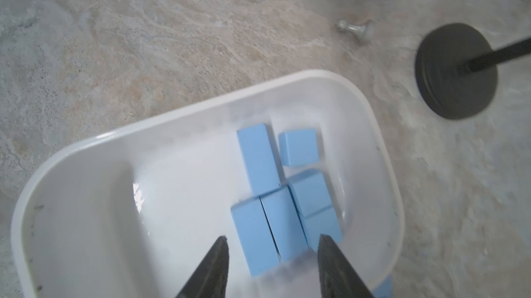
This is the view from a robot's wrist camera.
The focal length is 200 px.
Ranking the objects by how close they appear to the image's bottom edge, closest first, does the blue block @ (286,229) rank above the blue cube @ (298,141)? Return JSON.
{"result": "yes"}
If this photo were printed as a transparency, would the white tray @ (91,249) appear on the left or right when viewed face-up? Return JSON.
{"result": "left"}
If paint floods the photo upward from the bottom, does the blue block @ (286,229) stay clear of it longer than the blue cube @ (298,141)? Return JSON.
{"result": "no"}
